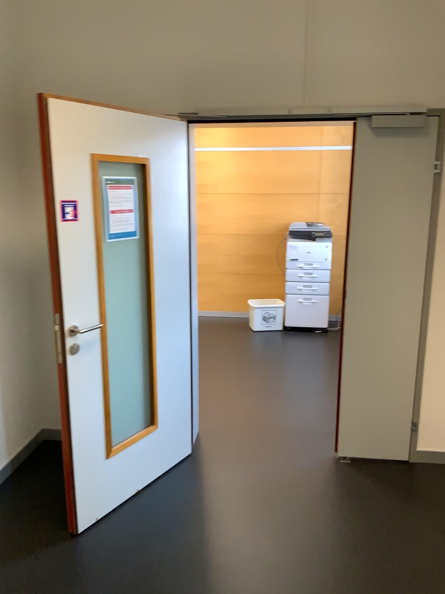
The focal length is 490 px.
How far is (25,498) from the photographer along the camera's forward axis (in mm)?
2660

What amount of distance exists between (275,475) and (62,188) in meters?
1.96

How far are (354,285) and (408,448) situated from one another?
3.48 feet

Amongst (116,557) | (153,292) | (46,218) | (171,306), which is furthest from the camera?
(171,306)

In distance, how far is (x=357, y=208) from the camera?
276cm

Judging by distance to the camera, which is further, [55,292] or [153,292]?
[153,292]

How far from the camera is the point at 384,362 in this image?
9.59 feet

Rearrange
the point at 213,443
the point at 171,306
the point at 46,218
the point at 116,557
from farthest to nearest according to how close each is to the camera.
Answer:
the point at 213,443, the point at 171,306, the point at 116,557, the point at 46,218

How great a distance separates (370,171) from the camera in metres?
2.71

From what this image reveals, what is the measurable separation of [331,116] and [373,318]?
1153 millimetres

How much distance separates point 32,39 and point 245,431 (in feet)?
9.02

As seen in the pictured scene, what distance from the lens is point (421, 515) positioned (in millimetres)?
2508

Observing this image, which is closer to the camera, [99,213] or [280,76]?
[99,213]

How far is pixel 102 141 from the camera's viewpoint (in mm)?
2225

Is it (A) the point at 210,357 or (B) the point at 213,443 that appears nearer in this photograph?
(B) the point at 213,443

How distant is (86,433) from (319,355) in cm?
307

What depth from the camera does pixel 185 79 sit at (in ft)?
8.99

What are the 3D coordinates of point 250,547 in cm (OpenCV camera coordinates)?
(13, 119, 229)

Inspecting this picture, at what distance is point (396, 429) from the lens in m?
2.99

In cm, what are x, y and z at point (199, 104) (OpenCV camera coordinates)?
(-12, -103, 274)

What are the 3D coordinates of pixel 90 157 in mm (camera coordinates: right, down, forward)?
(-577, -583, 2176)

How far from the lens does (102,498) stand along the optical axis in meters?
2.51

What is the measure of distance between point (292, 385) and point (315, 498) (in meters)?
1.59
